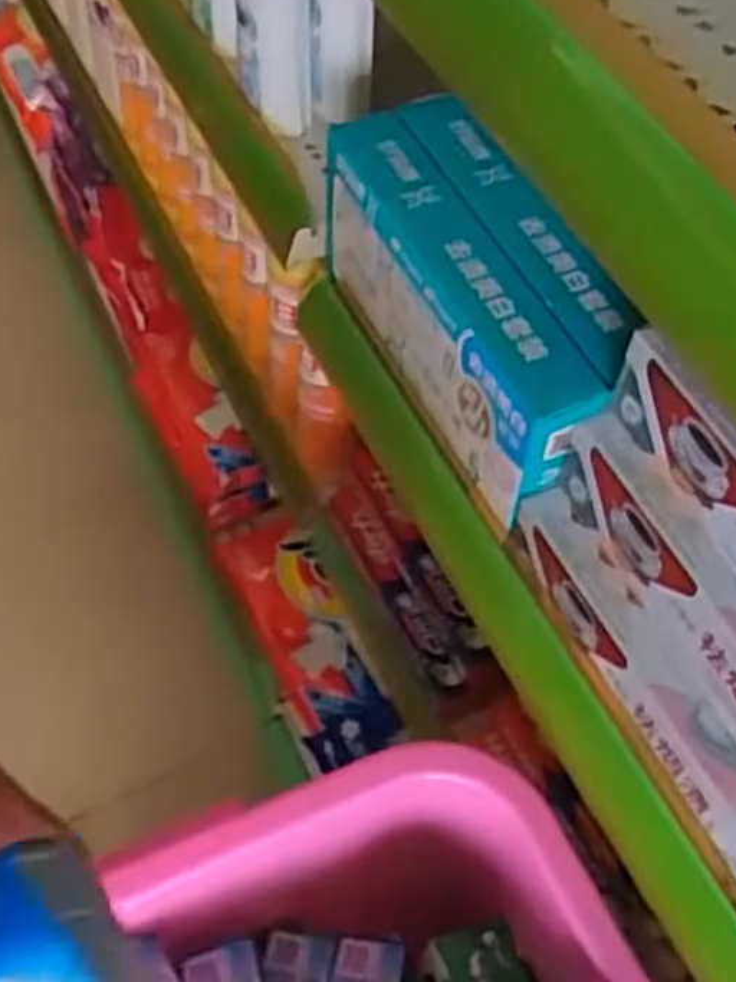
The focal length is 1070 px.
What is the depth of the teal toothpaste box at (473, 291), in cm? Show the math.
Edges: (329, 131), (561, 454)
Real size ≈ 20.8 cm
Size in pixels = √((561 − 329)² + (454 − 131)²) = 398 px
Depth = focal length × real size / size in pixels = 1070 × 20.8 / 398 = 55.9 cm
